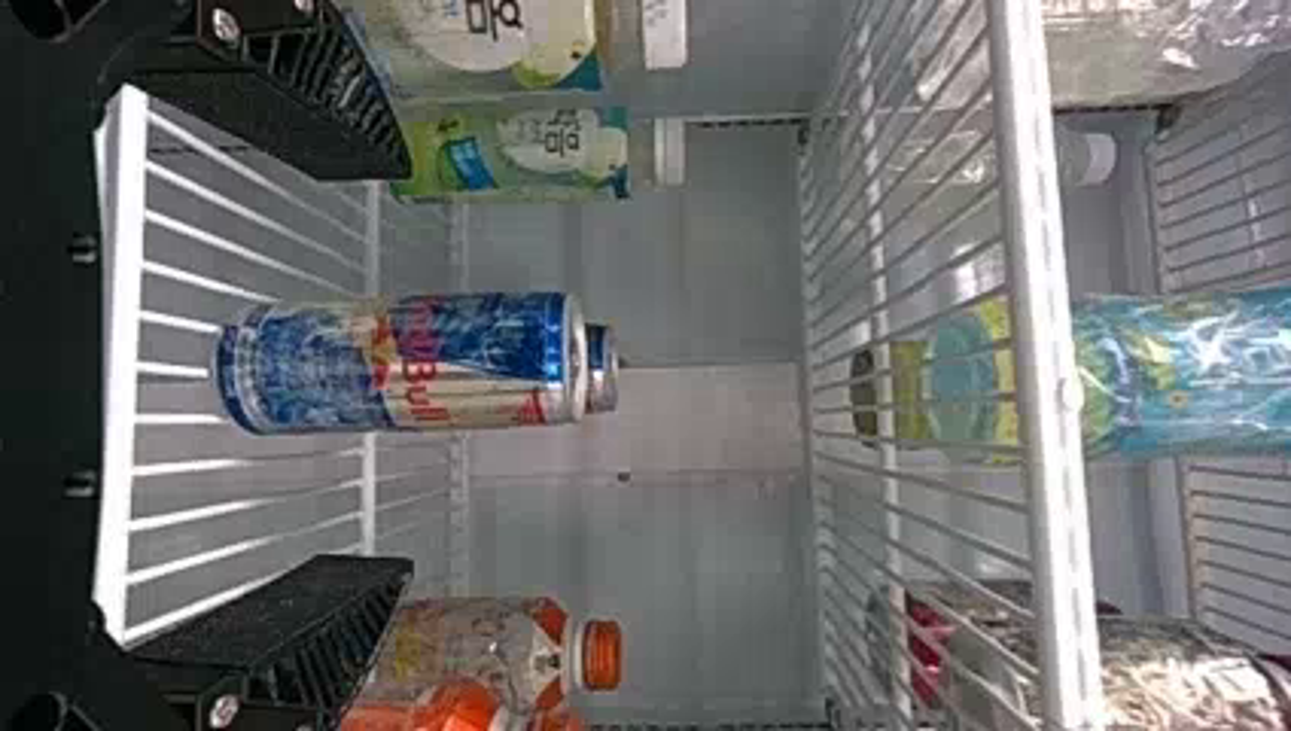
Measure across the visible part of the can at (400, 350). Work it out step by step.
Physical size: about 4.8 cm
Edges: (398, 299), (403, 427)
Apparent size = sqrt((403 - 398)^2 + (427 - 299)^2) = 128 px
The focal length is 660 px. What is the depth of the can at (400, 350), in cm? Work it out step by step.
Depth = focal length * physical size / apparent size = 660 * 4.8 / 128 = 24.8 cm
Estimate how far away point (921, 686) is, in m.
0.333
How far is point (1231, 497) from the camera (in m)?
0.456
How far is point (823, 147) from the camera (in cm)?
46.1
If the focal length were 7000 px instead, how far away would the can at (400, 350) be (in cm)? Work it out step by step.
Depth = focal length * physical size / apparent size = 7000 * 4.8 / 128 = 262.5 cm
